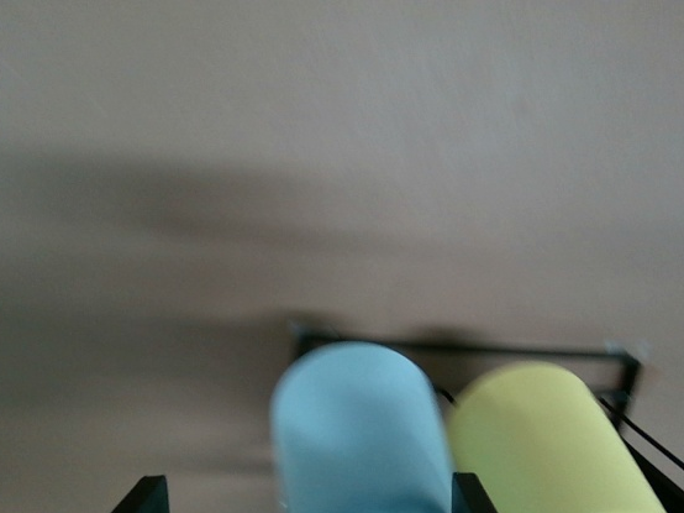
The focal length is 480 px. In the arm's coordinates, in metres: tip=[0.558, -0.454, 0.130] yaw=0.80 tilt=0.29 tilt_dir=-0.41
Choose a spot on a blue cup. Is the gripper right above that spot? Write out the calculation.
Blue cup: pixel (364, 475)
Spot straight below the gripper: (312, 483)
Gap right in the picture: about 0.018 m
Gap up in the picture: about 0.004 m
Picture right, in the arm's axes = (cos(yaw), sin(yaw)) = (cos(0.80), sin(0.80)) = (0.697, 0.717)
Picture up, in the arm's axes = (-sin(yaw), cos(yaw)) = (-0.717, 0.697)
Move = gap right * picture right + gap up * picture up = 0.018 * (0.697, 0.717) + 0.004 * (-0.717, 0.697) = (0.010, 0.016) m
Target = tip + move = (0.558, -0.454) + (0.010, 0.016) = (0.568, -0.438) m
Distance to move = sqrt(0.010^2 + 0.016^2) = 0.019 m
Lined up (within 0.02 m)? 0.019 < 0.02, so yes
